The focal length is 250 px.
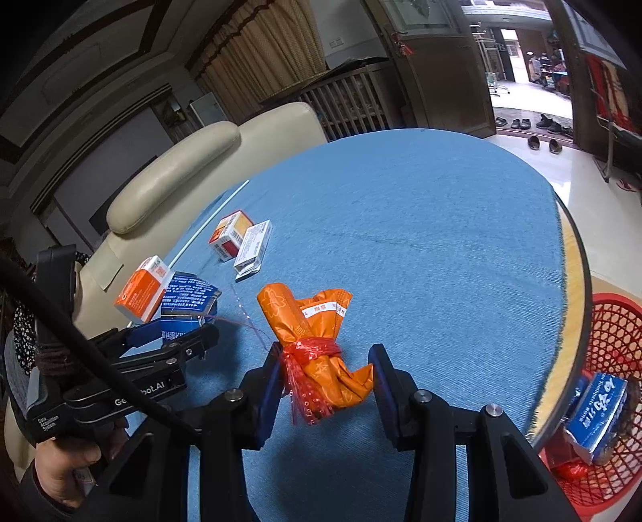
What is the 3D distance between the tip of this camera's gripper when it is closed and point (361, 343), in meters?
0.079

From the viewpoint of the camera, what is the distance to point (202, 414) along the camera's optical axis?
2.63 inches

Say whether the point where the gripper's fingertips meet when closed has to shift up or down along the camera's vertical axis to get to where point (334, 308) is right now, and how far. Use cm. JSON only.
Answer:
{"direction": "up", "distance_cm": 2.2}

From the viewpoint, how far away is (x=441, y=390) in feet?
0.478

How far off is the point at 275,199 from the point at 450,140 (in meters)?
0.402

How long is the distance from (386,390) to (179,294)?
209 millimetres

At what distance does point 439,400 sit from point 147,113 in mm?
4883

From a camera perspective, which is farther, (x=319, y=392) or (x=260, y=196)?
(x=260, y=196)

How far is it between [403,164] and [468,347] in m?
0.353

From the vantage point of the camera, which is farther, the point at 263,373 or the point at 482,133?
the point at 482,133

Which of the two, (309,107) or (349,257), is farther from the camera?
(309,107)

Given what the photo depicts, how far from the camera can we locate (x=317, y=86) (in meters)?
1.685

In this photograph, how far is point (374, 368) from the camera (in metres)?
0.105

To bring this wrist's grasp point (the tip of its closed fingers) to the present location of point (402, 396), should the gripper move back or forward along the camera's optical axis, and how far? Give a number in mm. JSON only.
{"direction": "back", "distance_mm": 54}

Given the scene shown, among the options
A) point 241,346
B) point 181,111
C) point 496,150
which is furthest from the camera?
point 181,111

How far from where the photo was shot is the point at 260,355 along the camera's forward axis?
9.27 inches

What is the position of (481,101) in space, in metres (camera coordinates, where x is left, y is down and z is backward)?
(-1.356, -1.563, -1.365)

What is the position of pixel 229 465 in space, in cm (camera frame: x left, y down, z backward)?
(2.4, 4.5, -4.5)

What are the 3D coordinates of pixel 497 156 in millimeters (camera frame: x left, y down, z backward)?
(-296, -215, -305)

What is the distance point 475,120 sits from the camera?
147.9cm

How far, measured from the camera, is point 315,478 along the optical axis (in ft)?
0.442

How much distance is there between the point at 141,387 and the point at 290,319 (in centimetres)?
9.8

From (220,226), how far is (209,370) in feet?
0.855

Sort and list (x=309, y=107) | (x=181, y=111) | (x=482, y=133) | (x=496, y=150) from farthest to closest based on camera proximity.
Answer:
(x=181, y=111), (x=482, y=133), (x=309, y=107), (x=496, y=150)

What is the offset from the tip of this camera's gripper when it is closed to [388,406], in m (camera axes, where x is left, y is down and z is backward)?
(-0.021, 0.007, 0.053)

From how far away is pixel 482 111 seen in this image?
4.699 feet

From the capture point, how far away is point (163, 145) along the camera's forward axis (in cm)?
306.7
